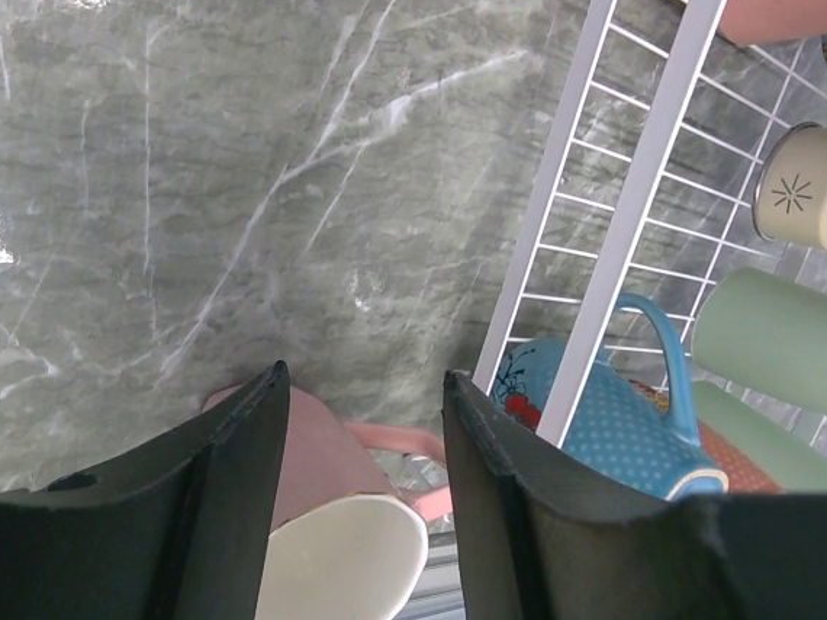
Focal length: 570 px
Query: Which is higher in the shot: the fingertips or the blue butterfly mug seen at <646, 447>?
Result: The fingertips.
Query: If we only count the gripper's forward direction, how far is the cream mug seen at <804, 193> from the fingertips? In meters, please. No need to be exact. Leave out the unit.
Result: 0.19
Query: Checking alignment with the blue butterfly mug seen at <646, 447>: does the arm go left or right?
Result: right
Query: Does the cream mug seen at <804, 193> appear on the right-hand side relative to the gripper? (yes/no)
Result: Yes.
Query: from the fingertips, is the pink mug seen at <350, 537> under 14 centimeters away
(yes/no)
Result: Yes.
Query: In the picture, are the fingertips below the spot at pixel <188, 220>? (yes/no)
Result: Yes.
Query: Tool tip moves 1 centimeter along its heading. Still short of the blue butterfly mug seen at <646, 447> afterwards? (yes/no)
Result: Yes.
